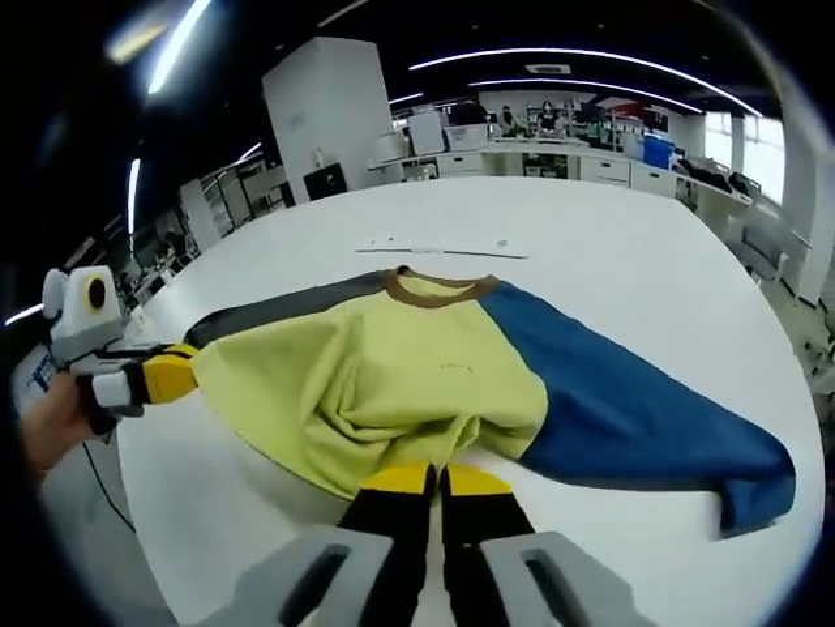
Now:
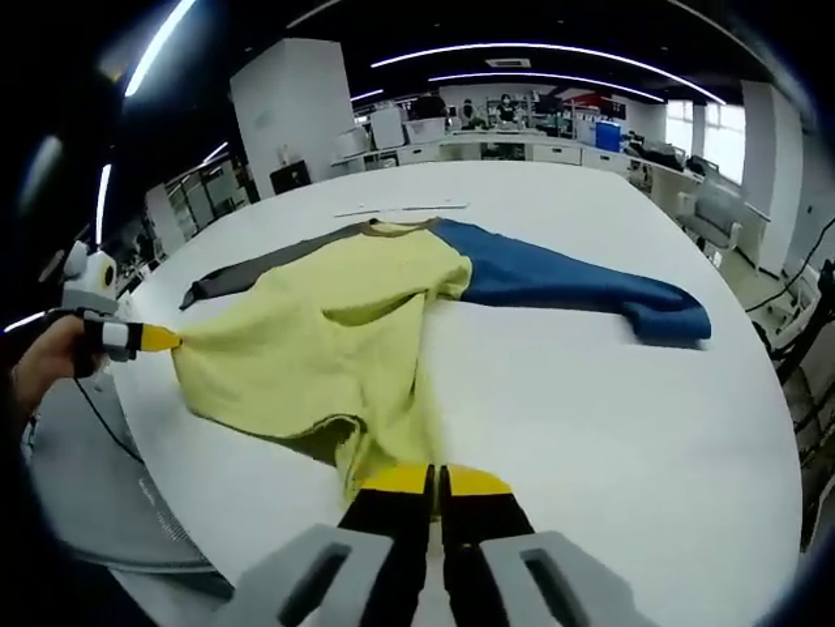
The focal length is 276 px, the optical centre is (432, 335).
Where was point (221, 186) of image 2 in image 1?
[257, 183]
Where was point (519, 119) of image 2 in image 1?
[560, 128]
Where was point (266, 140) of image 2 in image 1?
[300, 141]
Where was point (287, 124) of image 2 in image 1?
[322, 126]
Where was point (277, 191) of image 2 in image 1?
[311, 196]
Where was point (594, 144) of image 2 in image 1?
[642, 159]
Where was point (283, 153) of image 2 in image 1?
[318, 156]
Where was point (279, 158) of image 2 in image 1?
[313, 161]
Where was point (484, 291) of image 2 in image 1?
[559, 464]
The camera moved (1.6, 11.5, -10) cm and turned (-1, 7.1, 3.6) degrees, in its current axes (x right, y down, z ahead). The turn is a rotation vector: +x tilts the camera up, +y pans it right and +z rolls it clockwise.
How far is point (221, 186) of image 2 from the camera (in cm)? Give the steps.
In image 1: (257, 183)
Lens distortion: too large to triangulate
Depth by eye ~ 388.4 cm
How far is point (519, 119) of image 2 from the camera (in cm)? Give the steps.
In image 1: (560, 128)
Lens distortion: too large to triangulate
Depth by eye ~ 409.1 cm
